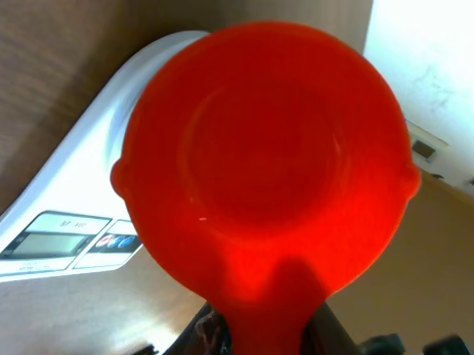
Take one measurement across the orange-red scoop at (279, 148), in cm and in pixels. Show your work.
True span: about 7.0 cm
Opposite edges: (181, 283), (351, 49)
Apparent span = sqrt((351 - 181)^2 + (283 - 49)^2) = 289 px
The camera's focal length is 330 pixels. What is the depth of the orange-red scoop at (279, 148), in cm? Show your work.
Distance = focal length * true span / apparent span = 330 * 7.0 / 289 = 8.0 cm
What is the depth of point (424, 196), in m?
1.024
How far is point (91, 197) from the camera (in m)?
0.223
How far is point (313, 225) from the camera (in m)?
0.088
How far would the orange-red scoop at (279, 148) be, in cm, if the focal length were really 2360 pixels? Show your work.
Distance = focal length * true span / apparent span = 2360 * 7.0 / 289 = 57.2 cm
